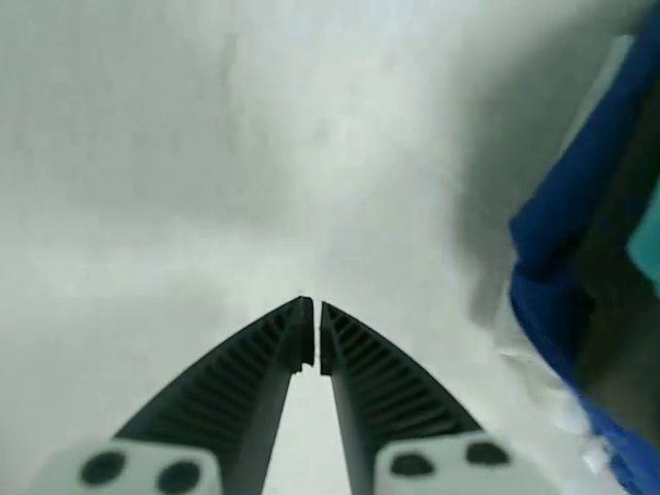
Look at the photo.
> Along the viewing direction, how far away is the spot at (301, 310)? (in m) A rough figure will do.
about 0.12 meters
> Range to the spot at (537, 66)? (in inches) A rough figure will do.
about 6 inches
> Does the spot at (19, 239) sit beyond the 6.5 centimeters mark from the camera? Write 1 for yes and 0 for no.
1
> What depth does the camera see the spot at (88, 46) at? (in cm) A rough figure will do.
about 13 centimeters
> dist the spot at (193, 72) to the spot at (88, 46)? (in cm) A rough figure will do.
about 3 centimeters
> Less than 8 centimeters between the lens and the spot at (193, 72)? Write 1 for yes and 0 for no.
0
